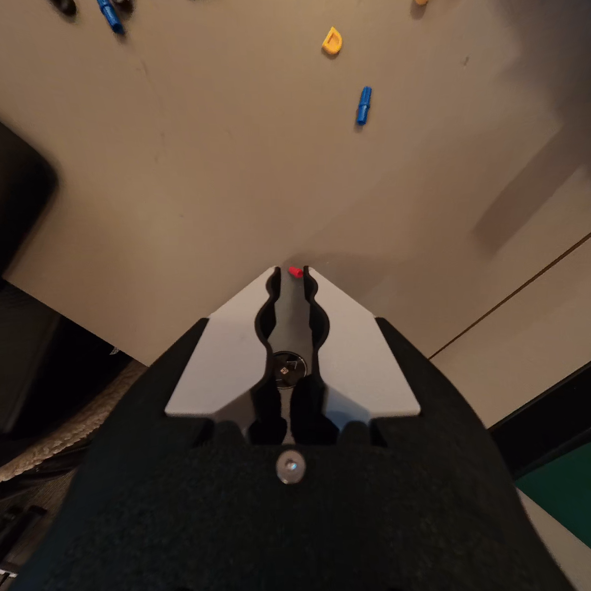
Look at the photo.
1. Is the spot at pixel (589,363) or is the spot at pixel (334,312) the farther one from the camera?
spot at pixel (589,363)
2. Along the viewing direction, how far away is the spot at pixel (119,225) in m?
0.146
3. Compute the depth of the spot at pixel (401,127) in camera coordinates. Measure in m.
0.136
4. Which of the two, the spot at pixel (334,371) or the spot at pixel (408,294), is further from the camera?
spot at pixel (408,294)
5. The spot at pixel (5,217) — depth in m?
0.127
6. What is the Euclidean distance between the spot at pixel (119,225) and the spot at pixel (408,294) in m?
0.188
